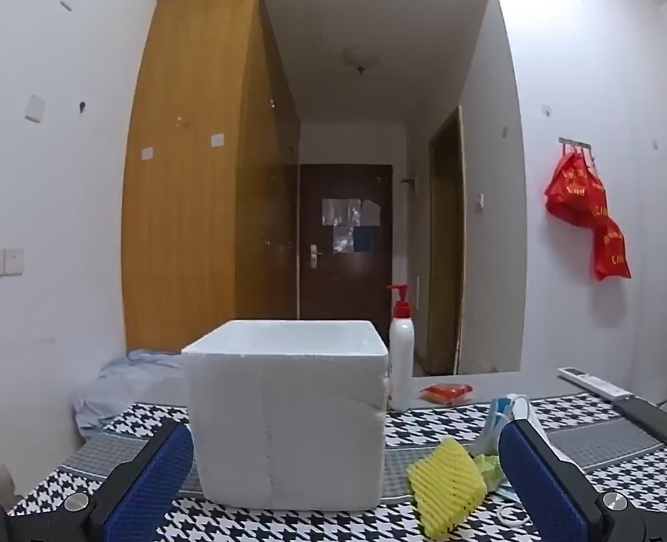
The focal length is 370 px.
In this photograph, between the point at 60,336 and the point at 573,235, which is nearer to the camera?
the point at 60,336

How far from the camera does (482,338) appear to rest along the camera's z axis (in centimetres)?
194.0

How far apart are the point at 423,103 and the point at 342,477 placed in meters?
3.565

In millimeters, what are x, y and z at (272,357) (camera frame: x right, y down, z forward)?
(-50, 70, 292)

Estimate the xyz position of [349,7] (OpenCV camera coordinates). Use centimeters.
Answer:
(8.3, -169.5, 191.4)

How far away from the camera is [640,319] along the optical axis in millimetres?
1455

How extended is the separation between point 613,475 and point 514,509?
0.503 feet

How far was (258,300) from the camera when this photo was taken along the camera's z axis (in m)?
2.111

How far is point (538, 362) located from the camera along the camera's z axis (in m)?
1.462

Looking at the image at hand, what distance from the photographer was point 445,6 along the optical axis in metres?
1.785

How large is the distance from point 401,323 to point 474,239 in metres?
1.729

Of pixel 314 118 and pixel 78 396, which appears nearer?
pixel 78 396

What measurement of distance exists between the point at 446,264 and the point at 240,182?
76.30 inches

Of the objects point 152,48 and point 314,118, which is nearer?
point 152,48

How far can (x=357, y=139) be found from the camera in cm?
410.8

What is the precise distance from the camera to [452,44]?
221.8cm

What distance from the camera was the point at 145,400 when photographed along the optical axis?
1.866ft
